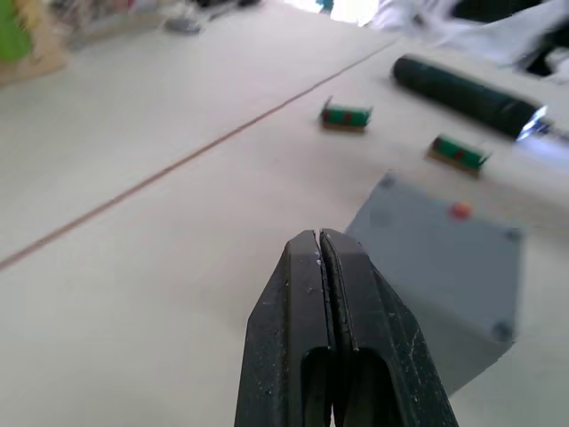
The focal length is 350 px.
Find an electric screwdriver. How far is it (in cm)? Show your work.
Pixel: (471, 97)
Edges: (392, 70), (533, 124)
Span in pixels = sqrt((533 - 392)^2 + (124 - 70)^2) = 151 px
Physical span: about 16.6 cm
Distance from the camera = focal length * physical span / span in pixels = 350 * 16.6 / 151 = 38.5 cm
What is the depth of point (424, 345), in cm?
6.0
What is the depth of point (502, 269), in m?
0.151
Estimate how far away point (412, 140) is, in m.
0.346
